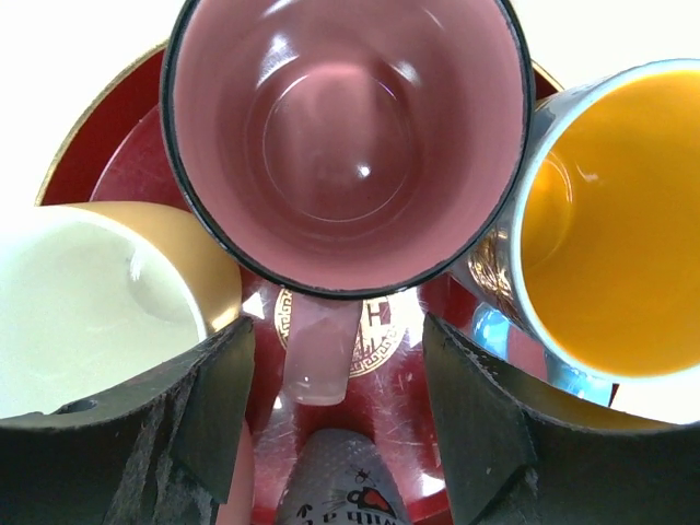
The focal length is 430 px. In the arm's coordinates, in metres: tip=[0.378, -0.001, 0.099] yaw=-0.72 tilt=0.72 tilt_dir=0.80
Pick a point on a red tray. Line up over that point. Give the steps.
Red tray: at (111, 159)
Where the gripper would land: (339, 324)
Offset right in the picture ≈ -0.109 m
Offset up in the picture ≈ 0.061 m
Picture right, in the arm's axes = (cos(yaw), sin(yaw)) = (cos(-0.72), sin(-0.72)) = (0.752, -0.659)
Picture up, in the arm's axes = (-sin(yaw), cos(yaw)) = (0.659, 0.752)
Move = offset right · picture right + offset up · picture up = -0.109 · (0.752, -0.659) + 0.061 · (0.659, 0.752) = (-0.042, 0.118) m
New position = tip + move = (0.378, -0.001) + (-0.042, 0.118) = (0.336, 0.117) m
Distance to move = √((-0.042)² + 0.118²) = 0.125 m
Lined up before moving (within 0.02 m)? 0.125 ≥ 0.02, so no
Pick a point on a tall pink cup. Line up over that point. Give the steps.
Tall pink cup: at (346, 136)
Where the gripper would land: (339, 324)
Offset right in the picture ≈ 0.004 m
Offset up in the picture ≈ 0.073 m
Picture right, in the arm's axes = (cos(yaw), sin(yaw)) = (cos(-0.72), sin(-0.72)) = (0.752, -0.659)
Picture up, in the arm's axes = (-sin(yaw), cos(yaw)) = (0.659, 0.752)
Move = offset right · picture right + offset up · picture up = 0.004 · (0.752, -0.659) + 0.073 · (0.659, 0.752) = (0.051, 0.052) m
New position = tip + move = (0.378, -0.001) + (0.051, 0.052) = (0.429, 0.051) m
Distance to move = √(0.051² + 0.052²) = 0.073 m
Lined up before moving (within 0.02 m)? 0.073 ≥ 0.02, so no
